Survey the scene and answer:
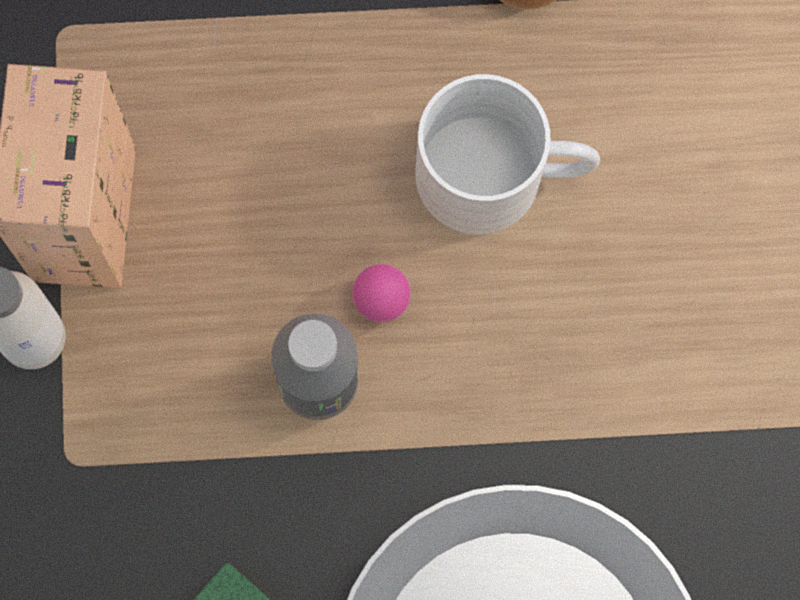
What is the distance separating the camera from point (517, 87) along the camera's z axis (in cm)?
129.9

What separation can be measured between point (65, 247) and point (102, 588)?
233 mm

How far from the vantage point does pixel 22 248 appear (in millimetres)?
1259

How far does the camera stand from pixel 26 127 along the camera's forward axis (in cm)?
120.9

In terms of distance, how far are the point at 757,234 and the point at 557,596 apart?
28.9 centimetres

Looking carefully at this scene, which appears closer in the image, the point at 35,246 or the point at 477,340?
the point at 35,246

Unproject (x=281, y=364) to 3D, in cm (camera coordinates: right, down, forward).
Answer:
(-7.5, 4.1, 124.5)

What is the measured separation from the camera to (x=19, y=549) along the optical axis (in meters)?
1.311

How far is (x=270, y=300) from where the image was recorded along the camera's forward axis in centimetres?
135.1

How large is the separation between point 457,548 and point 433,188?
0.241m

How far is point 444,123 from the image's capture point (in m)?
1.368

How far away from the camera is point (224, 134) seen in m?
1.378

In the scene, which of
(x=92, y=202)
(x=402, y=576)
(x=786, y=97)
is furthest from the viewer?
(x=786, y=97)

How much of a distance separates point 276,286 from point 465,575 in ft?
0.775

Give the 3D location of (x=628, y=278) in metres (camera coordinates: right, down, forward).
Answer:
(0.158, -0.015, 1.358)

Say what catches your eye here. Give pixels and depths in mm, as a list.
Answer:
- bottle (315,366): 1217 mm
- mug (488,154): 1373 mm

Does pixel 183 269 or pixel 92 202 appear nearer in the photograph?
pixel 92 202

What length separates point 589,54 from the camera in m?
1.395
